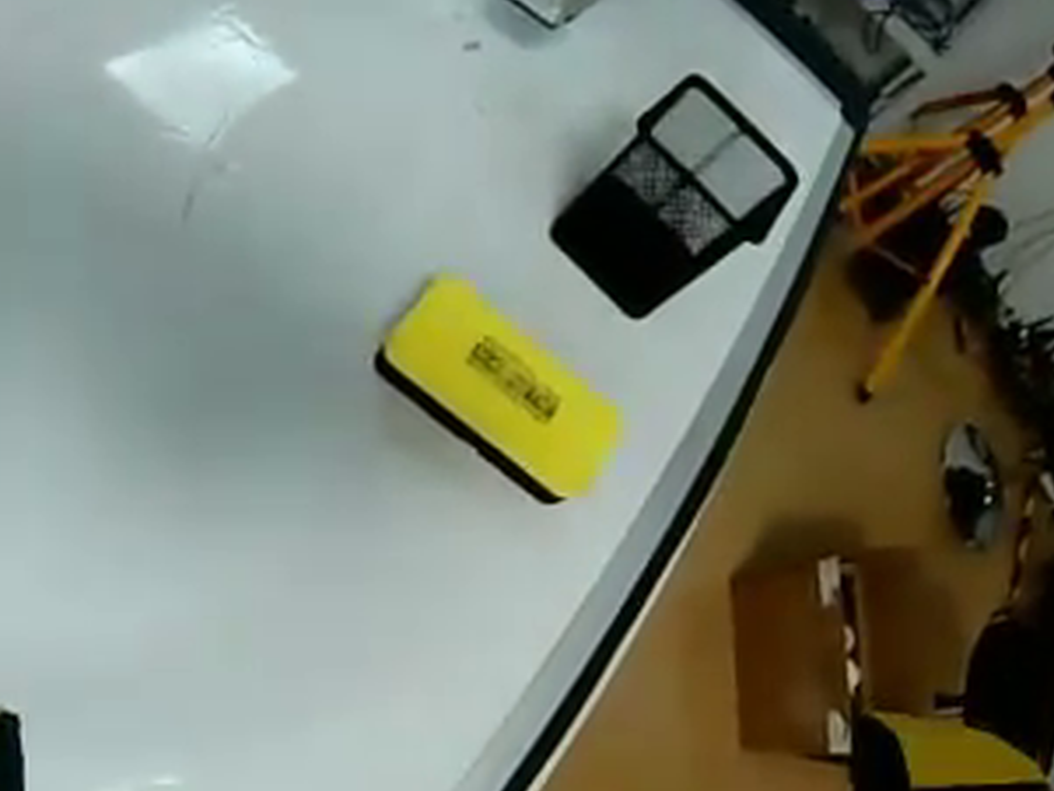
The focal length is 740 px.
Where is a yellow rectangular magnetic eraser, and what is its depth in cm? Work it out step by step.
Position in the image: (456, 355)
Edges: (408, 315), (596, 472)
Span in the image = √((596 − 408)² + (472 − 315)²) = 245 px
True span ≈ 10.8 cm
Depth = focal length × true span ÷ span in the image = 740 × 10.8 ÷ 245 = 32.6 cm
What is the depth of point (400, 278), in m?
0.350
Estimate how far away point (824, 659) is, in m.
1.052
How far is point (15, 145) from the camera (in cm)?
30.3
